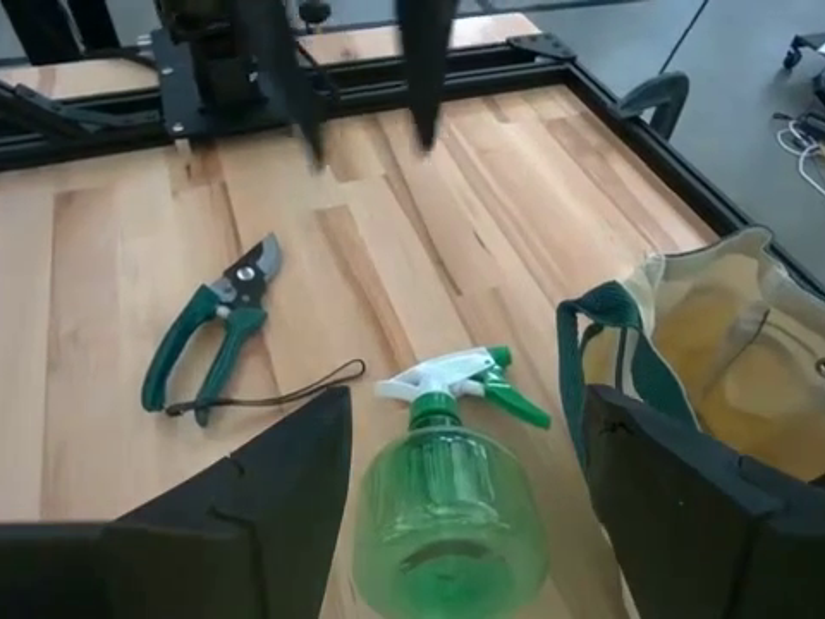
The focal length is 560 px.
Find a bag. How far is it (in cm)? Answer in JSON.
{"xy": [769, 367], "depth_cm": 28.0}
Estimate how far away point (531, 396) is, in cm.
36.7
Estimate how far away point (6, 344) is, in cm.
37.1
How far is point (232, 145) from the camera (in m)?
0.53
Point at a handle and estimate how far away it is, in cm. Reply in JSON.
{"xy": [200, 312], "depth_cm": 37.6}
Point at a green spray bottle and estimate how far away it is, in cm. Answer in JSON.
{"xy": [451, 559], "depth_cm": 22.8}
